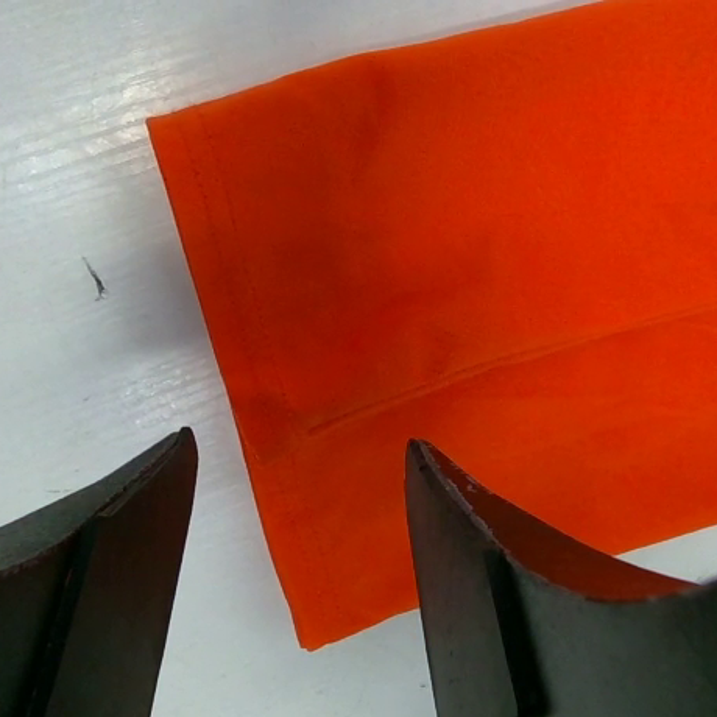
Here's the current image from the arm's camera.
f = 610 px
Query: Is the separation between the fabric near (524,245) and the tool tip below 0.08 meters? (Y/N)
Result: N
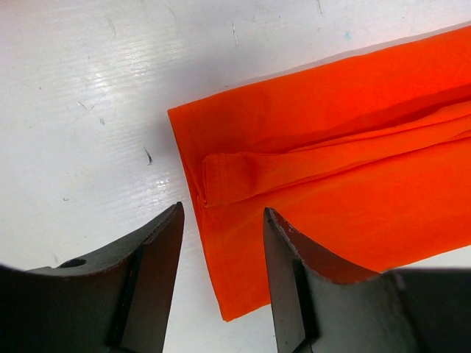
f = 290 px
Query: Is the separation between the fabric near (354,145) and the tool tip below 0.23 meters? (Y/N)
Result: Y
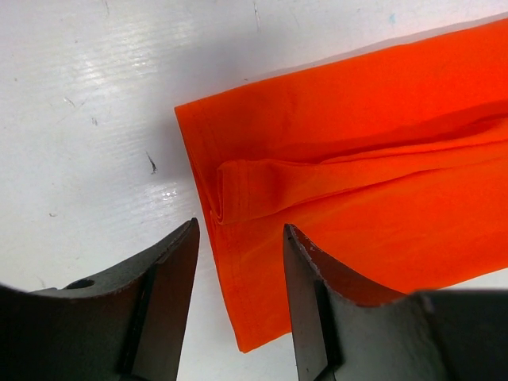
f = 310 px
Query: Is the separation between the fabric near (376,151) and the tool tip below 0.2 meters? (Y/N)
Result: Y
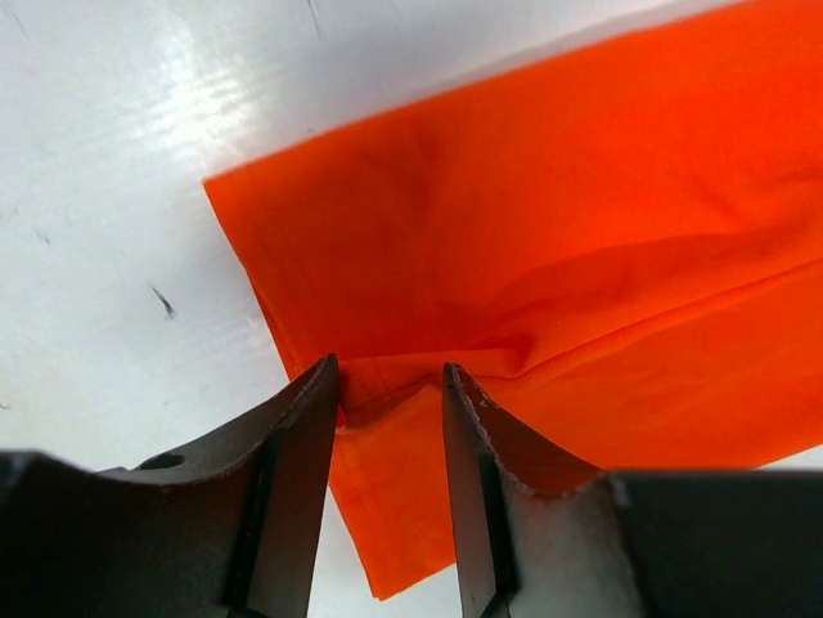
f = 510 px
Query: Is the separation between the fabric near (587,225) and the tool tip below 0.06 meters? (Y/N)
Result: N
